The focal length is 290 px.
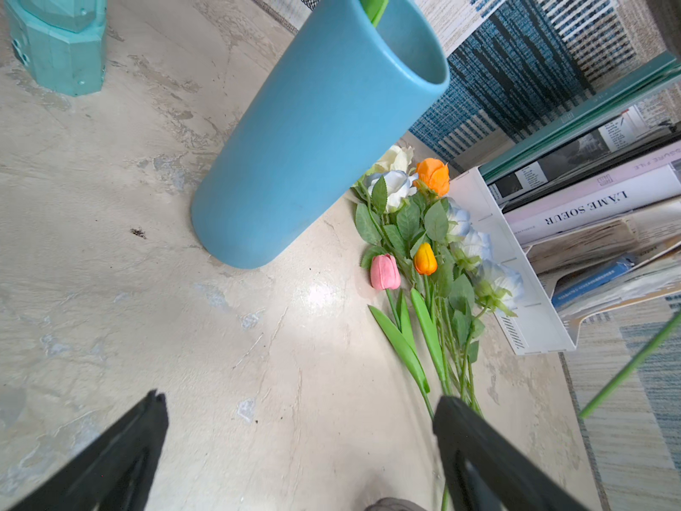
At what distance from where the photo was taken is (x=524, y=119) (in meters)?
0.646

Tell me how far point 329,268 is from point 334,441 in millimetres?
167

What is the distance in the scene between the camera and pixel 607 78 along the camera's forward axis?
579 millimetres

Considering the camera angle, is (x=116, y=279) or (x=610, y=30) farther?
(x=610, y=30)

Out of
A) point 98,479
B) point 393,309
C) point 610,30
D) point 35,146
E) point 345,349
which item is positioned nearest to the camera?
point 98,479

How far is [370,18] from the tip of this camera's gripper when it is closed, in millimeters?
151

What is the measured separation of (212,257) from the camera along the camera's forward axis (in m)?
0.255

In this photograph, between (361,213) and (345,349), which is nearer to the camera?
(345,349)

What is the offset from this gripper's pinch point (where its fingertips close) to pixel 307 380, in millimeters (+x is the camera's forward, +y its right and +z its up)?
(183, -22, -66)

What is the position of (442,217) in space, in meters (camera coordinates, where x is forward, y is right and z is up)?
(0.474, 0.157, 0.057)

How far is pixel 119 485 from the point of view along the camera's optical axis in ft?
0.231

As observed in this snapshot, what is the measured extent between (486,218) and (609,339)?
44.7 cm

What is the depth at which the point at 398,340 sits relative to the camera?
357 mm

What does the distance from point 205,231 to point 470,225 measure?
1.562ft

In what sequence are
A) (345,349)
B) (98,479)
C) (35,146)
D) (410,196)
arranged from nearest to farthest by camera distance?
1. (98,479)
2. (35,146)
3. (345,349)
4. (410,196)

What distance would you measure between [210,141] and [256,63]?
0.547ft

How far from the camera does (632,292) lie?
0.511m

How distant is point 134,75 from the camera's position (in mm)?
259

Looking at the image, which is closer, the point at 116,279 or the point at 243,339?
the point at 116,279

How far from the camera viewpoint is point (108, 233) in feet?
0.673

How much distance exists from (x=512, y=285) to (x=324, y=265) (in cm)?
33.6

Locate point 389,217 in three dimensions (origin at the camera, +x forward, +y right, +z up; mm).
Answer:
(428, 68, 52)

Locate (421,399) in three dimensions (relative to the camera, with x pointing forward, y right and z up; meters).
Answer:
(0.375, 0.097, -0.167)

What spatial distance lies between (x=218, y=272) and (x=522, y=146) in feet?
1.658

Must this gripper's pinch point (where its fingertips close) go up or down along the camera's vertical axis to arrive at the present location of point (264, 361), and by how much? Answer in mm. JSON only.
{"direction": "down", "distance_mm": 43}

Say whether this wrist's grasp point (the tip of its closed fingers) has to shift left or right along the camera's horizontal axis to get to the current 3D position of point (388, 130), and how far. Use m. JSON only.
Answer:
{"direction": "right", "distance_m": 0.035}

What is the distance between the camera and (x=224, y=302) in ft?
0.817
